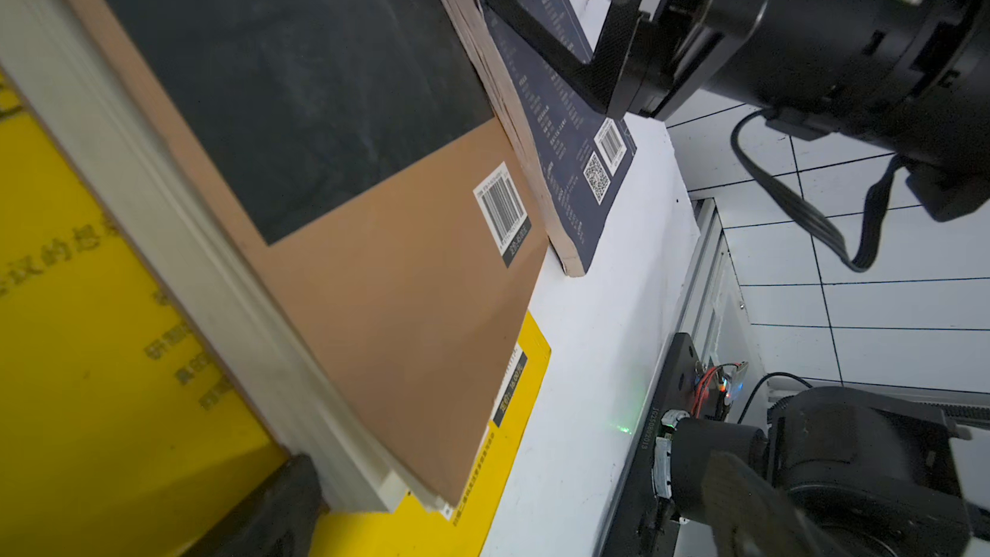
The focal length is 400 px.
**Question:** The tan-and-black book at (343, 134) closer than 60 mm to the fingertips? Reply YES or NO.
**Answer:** NO

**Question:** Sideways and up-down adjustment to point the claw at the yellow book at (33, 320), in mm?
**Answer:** Left by 79 mm, up by 47 mm

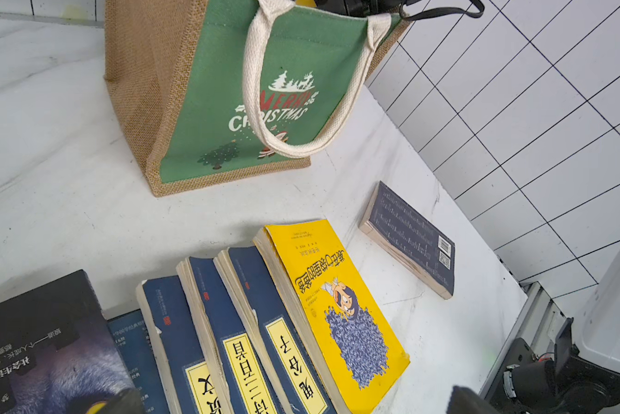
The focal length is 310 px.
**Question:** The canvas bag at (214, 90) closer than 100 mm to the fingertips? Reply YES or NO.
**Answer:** NO

